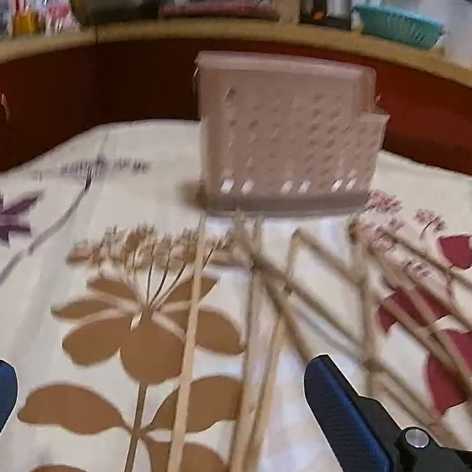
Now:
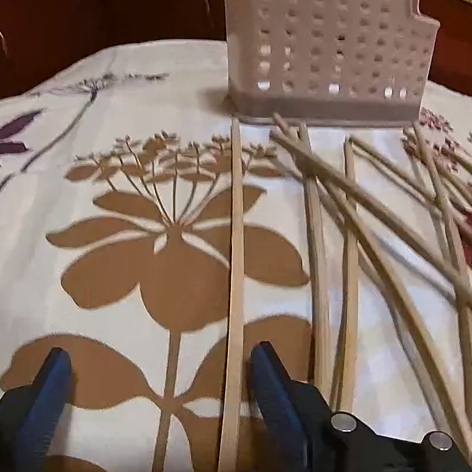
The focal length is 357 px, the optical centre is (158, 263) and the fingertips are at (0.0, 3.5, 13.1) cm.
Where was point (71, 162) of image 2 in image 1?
[69, 248]
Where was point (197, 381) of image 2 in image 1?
[156, 418]
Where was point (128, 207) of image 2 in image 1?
[113, 290]
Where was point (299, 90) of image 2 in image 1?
[257, 190]
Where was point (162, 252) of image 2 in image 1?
[136, 327]
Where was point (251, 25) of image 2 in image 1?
[219, 136]
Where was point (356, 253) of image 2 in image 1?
[282, 331]
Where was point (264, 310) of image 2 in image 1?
[207, 371]
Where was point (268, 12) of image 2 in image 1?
[234, 124]
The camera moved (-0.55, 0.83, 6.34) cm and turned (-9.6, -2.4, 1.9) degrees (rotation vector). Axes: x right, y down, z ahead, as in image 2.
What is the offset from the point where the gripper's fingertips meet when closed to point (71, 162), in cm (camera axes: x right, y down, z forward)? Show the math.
Same point in image 1: (69, 248)
Lens distortion: too large to triangulate
Estimated depth ≈ 23.8 cm
Right of the camera ≈ -6.1 cm
Down from the camera ≈ -7.1 cm
Offset = (right, down, depth) − fingertips = (-6.1, -7.1, 23.8) − (0.0, 3.5, 13.1) = (-6.1, -10.6, 10.7) cm
Between the fingers? no
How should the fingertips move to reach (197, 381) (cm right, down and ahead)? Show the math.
Same point in image 1: (156, 418)
Lens distortion: too large to triangulate
Estimated depth ≈ 12.5 cm
Right of the camera ≈ 1.4 cm
Down from the camera ≈ 4.3 cm
Offset = (right, down, depth) − fingertips = (1.4, 4.3, 12.5) − (0.0, 3.5, 13.1) = (1.4, 0.8, -0.6) cm
Between the fingers? yes
